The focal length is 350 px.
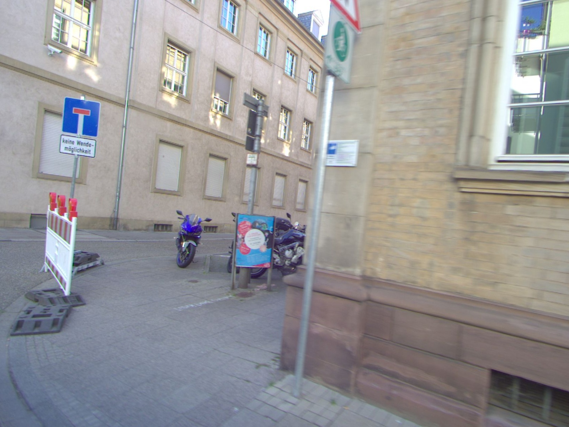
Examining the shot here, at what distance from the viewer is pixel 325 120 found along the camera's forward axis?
264cm

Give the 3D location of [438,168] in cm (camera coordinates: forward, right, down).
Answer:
(260, 116, -33)

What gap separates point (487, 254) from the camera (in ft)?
7.81

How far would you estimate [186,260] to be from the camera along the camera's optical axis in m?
7.77

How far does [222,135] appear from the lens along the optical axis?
60.1ft

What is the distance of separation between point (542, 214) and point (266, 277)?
5.62 metres

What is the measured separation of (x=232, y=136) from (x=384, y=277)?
17.4 metres

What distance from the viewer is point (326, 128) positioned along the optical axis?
2643 mm

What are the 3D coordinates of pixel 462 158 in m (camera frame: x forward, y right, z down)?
(2.50, 1.29, -0.38)

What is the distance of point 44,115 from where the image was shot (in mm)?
12161

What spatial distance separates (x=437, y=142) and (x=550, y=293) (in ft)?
4.03

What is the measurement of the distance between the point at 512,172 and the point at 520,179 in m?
0.31

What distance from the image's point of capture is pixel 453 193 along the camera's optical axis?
2527 millimetres

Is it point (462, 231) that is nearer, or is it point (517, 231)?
point (517, 231)

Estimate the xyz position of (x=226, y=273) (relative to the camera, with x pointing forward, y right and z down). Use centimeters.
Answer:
(789, -129, 130)

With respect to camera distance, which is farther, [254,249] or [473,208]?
[254,249]

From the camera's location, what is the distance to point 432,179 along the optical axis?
104 inches

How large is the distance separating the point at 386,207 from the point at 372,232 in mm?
224

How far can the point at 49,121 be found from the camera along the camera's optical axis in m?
12.4

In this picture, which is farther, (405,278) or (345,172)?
(345,172)

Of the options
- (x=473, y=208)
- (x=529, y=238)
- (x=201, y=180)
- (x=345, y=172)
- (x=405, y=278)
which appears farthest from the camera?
(x=201, y=180)

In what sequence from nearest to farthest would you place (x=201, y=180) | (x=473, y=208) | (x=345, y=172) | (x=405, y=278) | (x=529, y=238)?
(x=529, y=238) < (x=473, y=208) < (x=405, y=278) < (x=345, y=172) < (x=201, y=180)

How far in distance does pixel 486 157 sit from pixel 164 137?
1492cm
